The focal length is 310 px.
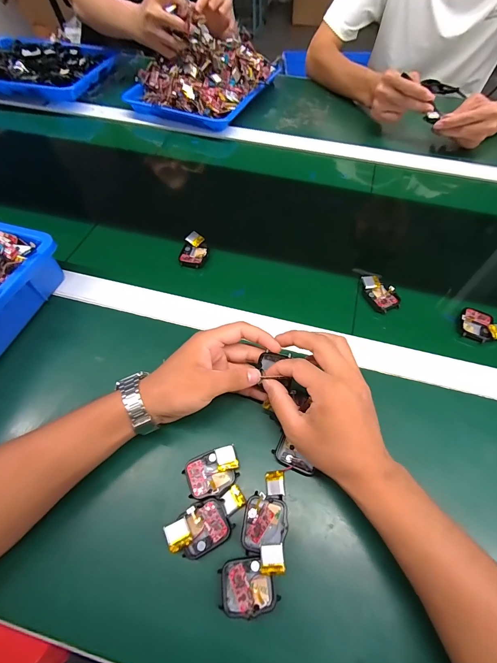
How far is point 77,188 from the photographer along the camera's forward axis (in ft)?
5.261

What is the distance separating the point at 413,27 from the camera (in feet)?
2.235

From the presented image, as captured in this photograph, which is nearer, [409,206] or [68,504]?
[68,504]

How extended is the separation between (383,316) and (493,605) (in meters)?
0.287

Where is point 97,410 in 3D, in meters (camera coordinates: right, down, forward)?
(-0.129, 0.069, 0.271)

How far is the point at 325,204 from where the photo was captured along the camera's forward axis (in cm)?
107.7

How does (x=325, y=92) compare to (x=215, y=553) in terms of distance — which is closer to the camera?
(x=215, y=553)

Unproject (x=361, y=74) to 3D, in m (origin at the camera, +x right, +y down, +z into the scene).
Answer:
(0.231, -0.519, 0.629)

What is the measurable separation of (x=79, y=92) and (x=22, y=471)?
737 mm

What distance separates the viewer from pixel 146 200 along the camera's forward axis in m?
1.917

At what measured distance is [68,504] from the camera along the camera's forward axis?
284 mm

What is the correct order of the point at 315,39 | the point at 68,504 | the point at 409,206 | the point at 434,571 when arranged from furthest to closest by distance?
the point at 409,206, the point at 315,39, the point at 68,504, the point at 434,571

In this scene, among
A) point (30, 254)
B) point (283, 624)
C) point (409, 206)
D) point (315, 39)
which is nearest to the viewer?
point (283, 624)

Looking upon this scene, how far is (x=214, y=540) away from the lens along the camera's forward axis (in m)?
0.264

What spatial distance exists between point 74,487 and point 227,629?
0.178m

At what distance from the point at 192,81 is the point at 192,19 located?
0.090 m

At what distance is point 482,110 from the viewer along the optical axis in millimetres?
517

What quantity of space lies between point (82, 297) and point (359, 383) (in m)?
0.366

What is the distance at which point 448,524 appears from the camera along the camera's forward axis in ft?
0.738

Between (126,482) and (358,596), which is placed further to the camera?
(126,482)

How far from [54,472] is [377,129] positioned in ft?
2.647

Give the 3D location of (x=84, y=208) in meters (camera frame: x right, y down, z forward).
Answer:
(-0.864, -0.646, 1.699)

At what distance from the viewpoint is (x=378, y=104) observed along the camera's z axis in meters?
0.577
